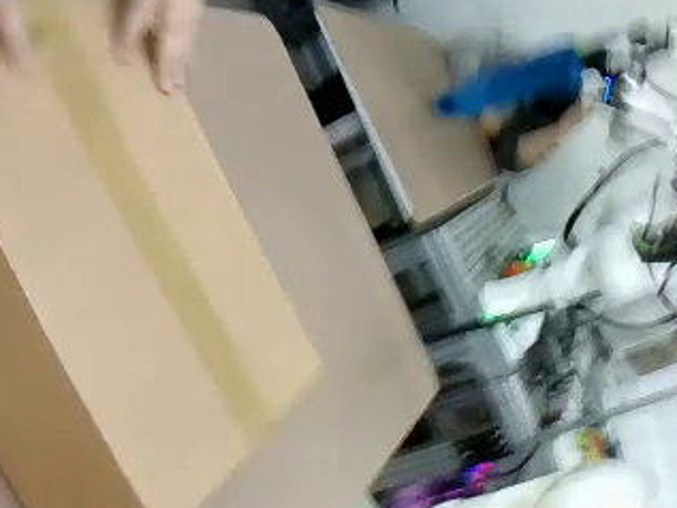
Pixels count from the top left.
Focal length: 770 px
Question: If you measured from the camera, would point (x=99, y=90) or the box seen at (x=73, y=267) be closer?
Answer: the box seen at (x=73, y=267)

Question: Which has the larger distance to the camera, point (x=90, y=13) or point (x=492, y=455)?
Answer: point (x=492, y=455)

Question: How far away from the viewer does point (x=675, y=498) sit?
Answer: ~183.7 cm

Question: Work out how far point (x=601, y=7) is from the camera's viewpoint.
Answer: ~288.7 cm

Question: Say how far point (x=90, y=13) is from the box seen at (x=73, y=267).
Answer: ~21.9 cm

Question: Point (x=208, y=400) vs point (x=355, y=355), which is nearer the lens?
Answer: point (x=208, y=400)

